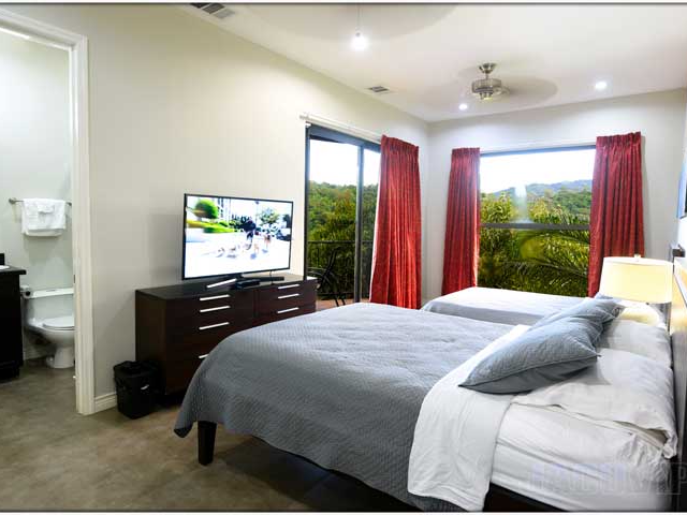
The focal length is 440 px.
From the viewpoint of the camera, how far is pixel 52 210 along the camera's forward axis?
12.6 feet

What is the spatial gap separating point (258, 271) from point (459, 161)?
3560 mm

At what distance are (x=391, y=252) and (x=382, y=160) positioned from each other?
111cm

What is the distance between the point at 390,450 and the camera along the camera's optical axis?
1608 millimetres

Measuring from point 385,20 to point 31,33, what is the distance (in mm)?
2159

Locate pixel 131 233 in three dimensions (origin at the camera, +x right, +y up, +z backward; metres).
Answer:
(-1.45, 0.16, -2.97)

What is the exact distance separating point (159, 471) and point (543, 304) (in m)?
3.26

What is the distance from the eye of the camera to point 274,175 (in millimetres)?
4021

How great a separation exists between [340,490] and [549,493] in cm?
99

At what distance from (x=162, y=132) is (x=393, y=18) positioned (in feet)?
5.82

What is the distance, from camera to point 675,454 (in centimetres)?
132

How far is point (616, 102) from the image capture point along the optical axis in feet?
16.4

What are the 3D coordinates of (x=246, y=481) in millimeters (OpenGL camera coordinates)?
(-463, -1065, -2092)

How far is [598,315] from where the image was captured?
210cm

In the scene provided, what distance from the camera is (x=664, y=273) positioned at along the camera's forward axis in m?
2.55

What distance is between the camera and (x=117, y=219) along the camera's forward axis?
2.89 m

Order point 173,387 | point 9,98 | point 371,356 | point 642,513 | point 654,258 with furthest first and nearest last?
point 654,258
point 9,98
point 173,387
point 371,356
point 642,513

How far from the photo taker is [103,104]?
2771 mm

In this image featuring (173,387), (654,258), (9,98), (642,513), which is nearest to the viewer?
(642,513)

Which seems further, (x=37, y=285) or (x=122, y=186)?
(x=37, y=285)

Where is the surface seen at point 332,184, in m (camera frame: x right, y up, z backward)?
(-0.13, 0.83, -5.01)

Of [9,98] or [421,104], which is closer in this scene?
[9,98]
